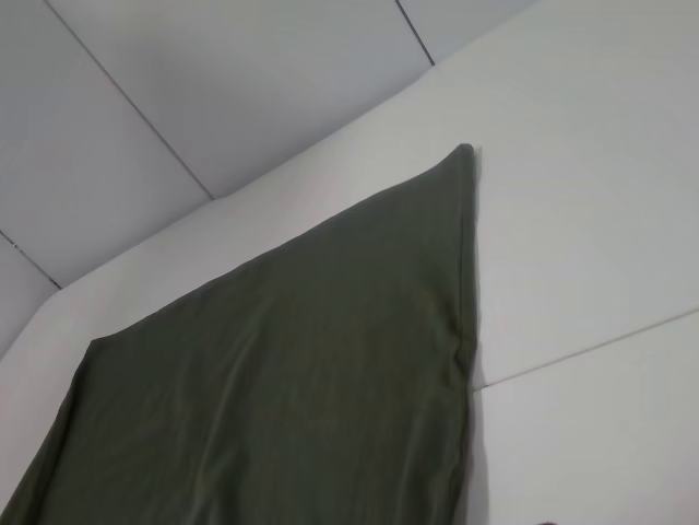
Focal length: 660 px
farther of the spot at (x=129, y=153) and the spot at (x=359, y=500) ... The spot at (x=129, y=153).
depth of the spot at (x=378, y=249) ... 583 millimeters.
the spot at (x=507, y=126) camera distance ... 626 millimeters.
range to the spot at (x=95, y=452) ... 608 millimeters.
measured distance the spot at (x=378, y=249) to the spot at (x=359, y=500) ... 260 millimeters.
